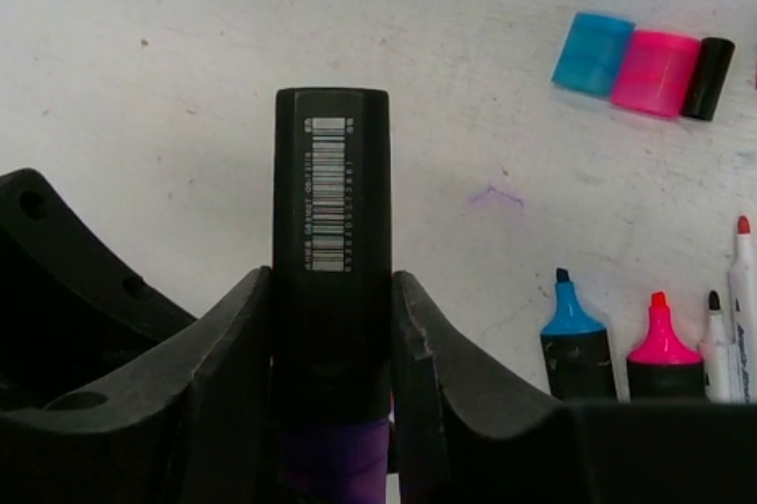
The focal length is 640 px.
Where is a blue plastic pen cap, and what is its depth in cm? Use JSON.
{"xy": [596, 41], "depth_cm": 26.0}
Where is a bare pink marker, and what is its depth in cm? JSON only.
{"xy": [665, 369], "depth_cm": 24.3}
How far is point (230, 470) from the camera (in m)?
0.10
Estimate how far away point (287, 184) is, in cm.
13.6
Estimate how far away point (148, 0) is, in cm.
42.3
